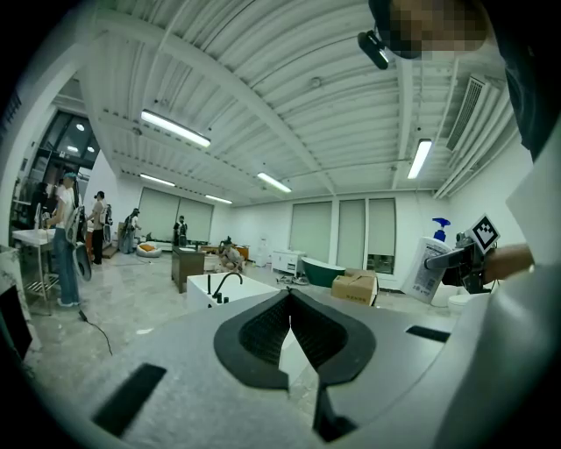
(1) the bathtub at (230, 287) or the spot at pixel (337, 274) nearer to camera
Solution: Closer: the bathtub at (230, 287)
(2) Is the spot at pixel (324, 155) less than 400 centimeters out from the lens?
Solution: Yes.
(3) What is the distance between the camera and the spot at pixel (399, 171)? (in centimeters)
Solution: 204.0 centimeters.
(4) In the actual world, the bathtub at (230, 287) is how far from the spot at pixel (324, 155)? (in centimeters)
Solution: 286.8 centimeters or so.
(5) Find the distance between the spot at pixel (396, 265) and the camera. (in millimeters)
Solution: It's 2907 millimeters away.
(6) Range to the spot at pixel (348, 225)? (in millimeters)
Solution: Looks like 3869 millimeters.
